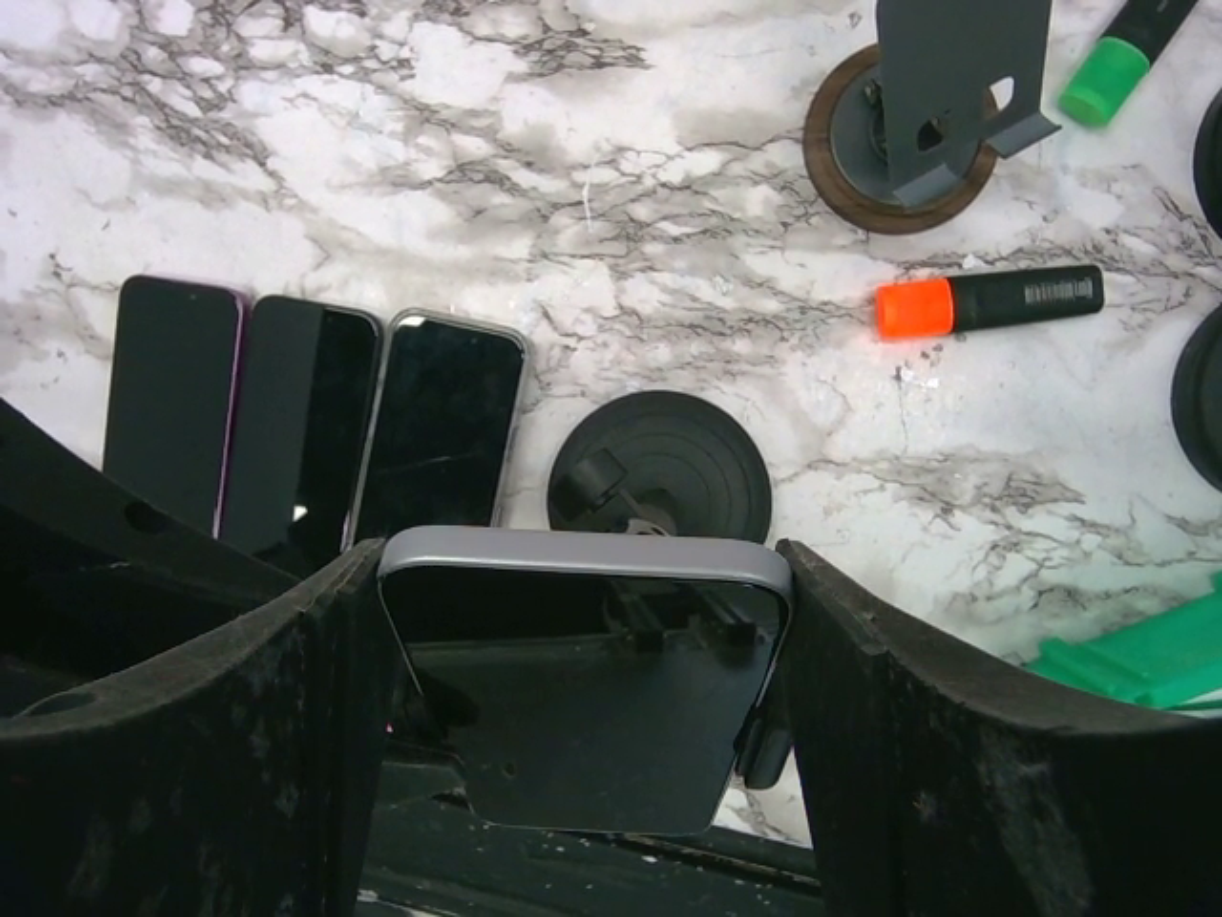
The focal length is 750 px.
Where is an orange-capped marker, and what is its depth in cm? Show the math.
Location: (1016, 297)
Endpoints: (876, 313), (1102, 290)
Size in pixels = √((1102 - 876)² + (313 - 290)²) = 227 px
Actual size ≈ 10.8 cm
Distance from the camera = focal length × actual size / size in pixels = 750 × 10.8 / 227 = 35.7 cm
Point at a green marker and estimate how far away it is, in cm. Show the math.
Location: (1127, 67)
Endpoints: (1101, 36), (1148, 69)
Size in pixels = √((1148 - 1101)² + (69 - 36)²) = 57 px
Actual size ≈ 2.6 cm
Distance from the camera = focal length × actual size / size in pixels = 750 × 2.6 / 57 = 34.2 cm
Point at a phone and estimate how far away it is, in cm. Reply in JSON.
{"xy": [180, 329], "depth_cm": 39.0}
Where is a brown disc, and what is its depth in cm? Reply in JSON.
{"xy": [881, 218], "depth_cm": 36.5}
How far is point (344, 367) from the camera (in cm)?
38.4
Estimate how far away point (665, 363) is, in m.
0.383
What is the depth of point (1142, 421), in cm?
36.5
